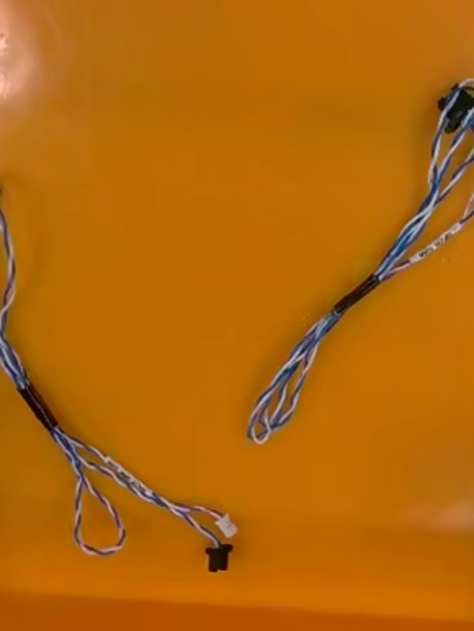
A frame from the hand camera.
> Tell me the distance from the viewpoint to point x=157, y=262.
23.1 centimetres
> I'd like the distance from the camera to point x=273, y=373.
24.2 centimetres
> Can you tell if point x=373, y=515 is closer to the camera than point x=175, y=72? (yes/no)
No
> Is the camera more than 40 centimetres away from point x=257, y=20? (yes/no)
No
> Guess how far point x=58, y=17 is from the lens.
21.3 centimetres
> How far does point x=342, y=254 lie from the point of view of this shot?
22.9 centimetres
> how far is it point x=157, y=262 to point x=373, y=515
13.4 centimetres
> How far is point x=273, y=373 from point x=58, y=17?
13.6 centimetres
